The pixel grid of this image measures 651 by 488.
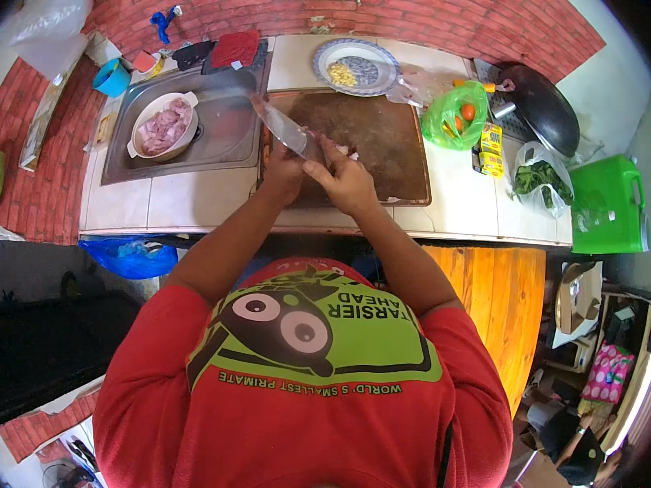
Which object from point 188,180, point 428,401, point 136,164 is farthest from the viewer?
point 136,164

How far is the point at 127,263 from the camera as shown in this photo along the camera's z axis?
75.6 cm

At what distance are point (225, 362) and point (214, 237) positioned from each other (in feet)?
0.661

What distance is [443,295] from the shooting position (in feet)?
1.115

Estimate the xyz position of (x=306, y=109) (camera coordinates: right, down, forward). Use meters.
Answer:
(-0.042, -0.323, 0.536)

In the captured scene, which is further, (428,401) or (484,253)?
(484,253)

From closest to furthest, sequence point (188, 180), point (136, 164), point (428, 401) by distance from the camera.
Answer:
point (428, 401) → point (188, 180) → point (136, 164)

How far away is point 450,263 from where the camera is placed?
0.676 metres

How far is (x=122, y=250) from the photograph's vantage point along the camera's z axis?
2.418ft

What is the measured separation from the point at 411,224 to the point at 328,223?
18.8cm

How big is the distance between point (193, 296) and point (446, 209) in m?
0.545

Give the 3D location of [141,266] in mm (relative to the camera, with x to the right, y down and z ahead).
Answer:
(-719, 82, 786)

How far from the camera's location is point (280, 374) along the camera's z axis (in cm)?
17.5

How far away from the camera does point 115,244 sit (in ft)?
2.223

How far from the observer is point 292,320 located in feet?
0.729

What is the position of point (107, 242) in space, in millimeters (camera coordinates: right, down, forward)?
(-791, -12, 656)

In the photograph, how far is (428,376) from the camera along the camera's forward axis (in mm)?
180

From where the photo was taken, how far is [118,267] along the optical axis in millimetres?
739

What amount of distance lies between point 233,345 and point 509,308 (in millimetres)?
884

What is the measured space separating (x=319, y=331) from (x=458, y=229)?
0.469 m

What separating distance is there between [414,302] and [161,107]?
0.974 meters

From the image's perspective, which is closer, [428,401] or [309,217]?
[428,401]
